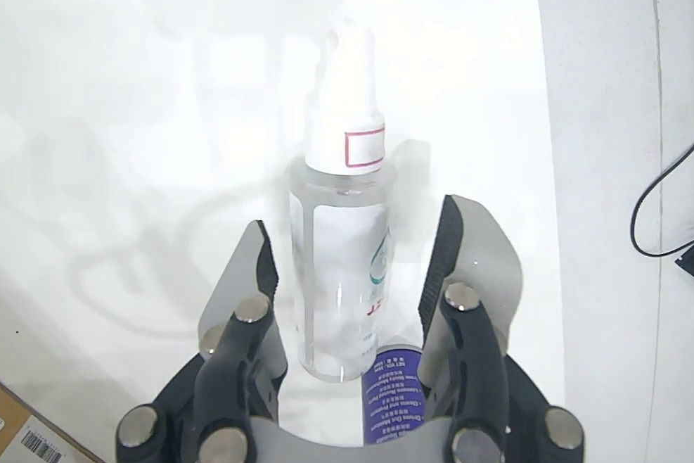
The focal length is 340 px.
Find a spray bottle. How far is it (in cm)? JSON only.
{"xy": [343, 179], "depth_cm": 10.6}
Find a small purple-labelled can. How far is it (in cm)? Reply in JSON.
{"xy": [390, 385], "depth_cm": 17.2}
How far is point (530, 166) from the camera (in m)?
0.140
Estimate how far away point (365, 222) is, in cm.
10.8
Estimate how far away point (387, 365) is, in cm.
18.2
